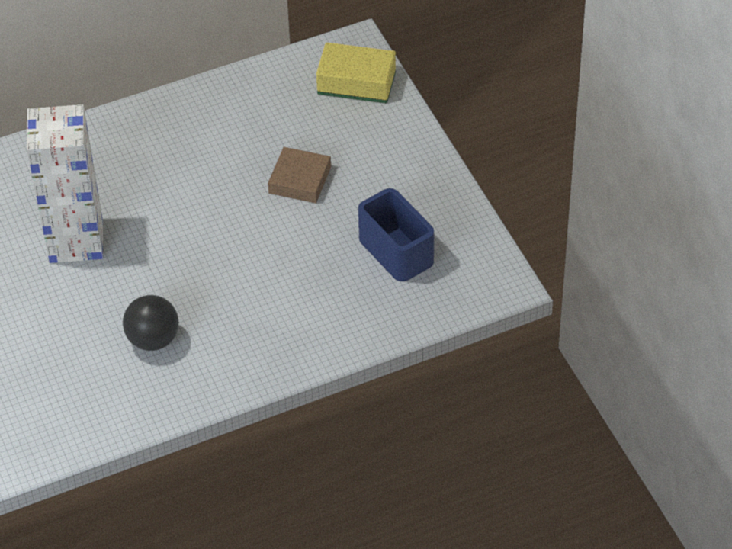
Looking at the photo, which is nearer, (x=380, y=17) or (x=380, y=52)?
(x=380, y=52)

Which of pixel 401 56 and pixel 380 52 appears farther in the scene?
pixel 401 56

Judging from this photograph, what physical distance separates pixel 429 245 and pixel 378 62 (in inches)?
12.73

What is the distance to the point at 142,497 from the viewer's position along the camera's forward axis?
3.635m

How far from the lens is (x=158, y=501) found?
363.0cm

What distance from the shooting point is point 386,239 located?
8.815 feet

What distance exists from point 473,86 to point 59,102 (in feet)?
3.485

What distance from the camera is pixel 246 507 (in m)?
3.619

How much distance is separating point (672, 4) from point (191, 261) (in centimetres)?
72.2

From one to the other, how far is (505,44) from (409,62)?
0.189 metres

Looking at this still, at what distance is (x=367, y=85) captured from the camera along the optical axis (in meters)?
2.891

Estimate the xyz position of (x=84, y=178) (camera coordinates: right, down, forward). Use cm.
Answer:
(-33.3, -11.4, 263.6)

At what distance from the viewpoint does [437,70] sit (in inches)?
167.14

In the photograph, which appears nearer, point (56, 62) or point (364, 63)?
point (364, 63)

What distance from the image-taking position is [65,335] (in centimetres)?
267.7

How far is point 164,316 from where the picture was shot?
2.617 metres

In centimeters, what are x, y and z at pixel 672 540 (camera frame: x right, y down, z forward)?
(49.0, 42.6, 356.3)
